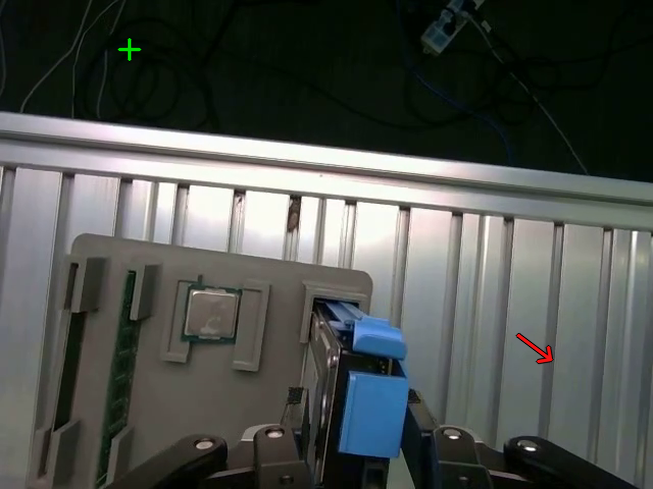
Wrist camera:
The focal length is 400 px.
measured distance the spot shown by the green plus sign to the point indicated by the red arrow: 124.5 centimetres
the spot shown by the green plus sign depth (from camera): 110.0 centimetres
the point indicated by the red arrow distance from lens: 30.0 centimetres
